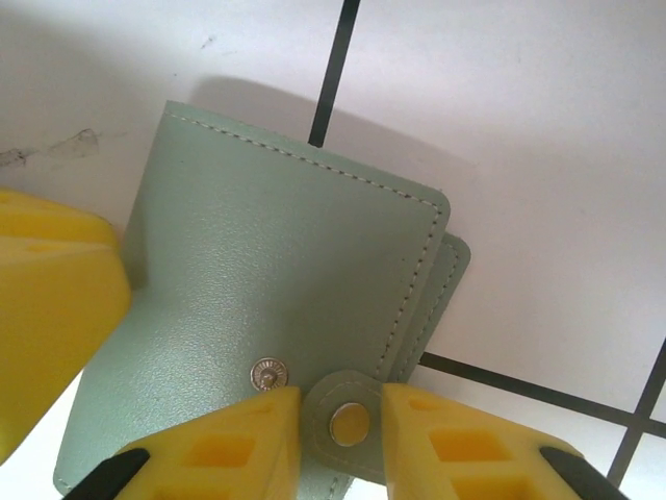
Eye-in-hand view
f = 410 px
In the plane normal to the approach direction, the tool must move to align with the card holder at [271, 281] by 0.02 m left and 0.03 m up.
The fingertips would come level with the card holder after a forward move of 0.01 m.
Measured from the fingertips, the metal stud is 0.02 m away.
